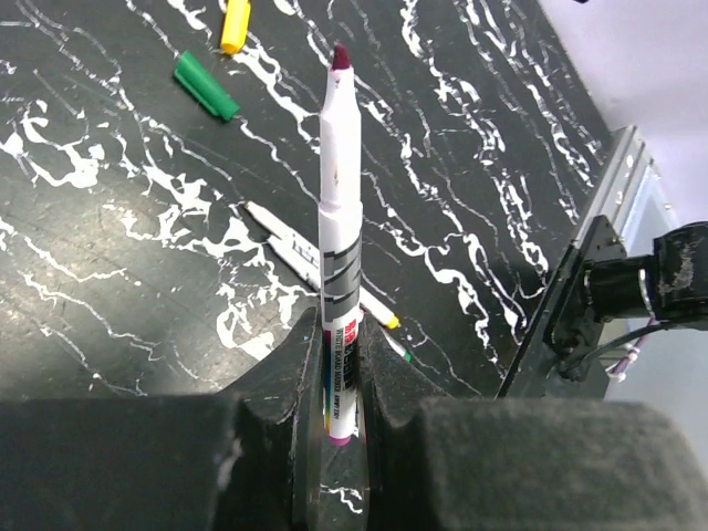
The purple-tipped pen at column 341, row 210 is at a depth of 9.3 cm.
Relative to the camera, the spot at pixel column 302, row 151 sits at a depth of 28.8 cm.
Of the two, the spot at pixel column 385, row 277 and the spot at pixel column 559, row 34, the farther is the spot at pixel column 559, row 34.
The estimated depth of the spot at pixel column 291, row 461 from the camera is 6.4 cm.
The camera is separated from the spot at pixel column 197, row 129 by 24.9 cm.
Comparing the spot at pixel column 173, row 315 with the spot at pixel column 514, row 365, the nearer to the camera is the spot at pixel column 173, row 315.
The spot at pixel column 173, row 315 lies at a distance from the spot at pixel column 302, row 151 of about 13.5 cm.
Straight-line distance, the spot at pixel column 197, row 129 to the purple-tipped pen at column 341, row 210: 19.0 cm.
